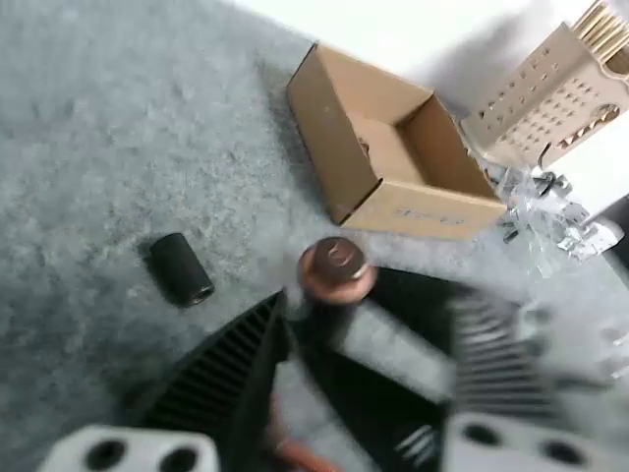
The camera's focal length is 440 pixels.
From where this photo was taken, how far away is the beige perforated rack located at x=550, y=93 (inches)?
About 21.5 in from the camera.
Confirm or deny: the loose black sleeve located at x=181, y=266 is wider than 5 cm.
no
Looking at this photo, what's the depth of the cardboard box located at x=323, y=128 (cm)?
33.0 cm from the camera.
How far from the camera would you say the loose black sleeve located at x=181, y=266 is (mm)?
It's 206 mm away.
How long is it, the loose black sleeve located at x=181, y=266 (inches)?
Estimated 1.4 in.
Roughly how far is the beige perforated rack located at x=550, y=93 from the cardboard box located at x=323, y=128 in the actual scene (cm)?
Estimated: 36.7 cm.
